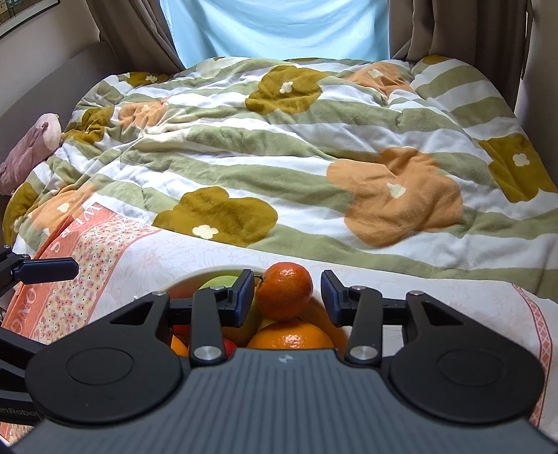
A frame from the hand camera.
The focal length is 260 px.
camera depth of the spot at pixel 73,146: 76cm
distance from camera to the spot at pixel 100,30: 96cm
measured distance the spot at pixel 115,163 to the spot at pixel 100,30: 107cm
the spot at pixel 462,308 depth: 18cm
the spot at pixel 373,3 z-depth: 80cm
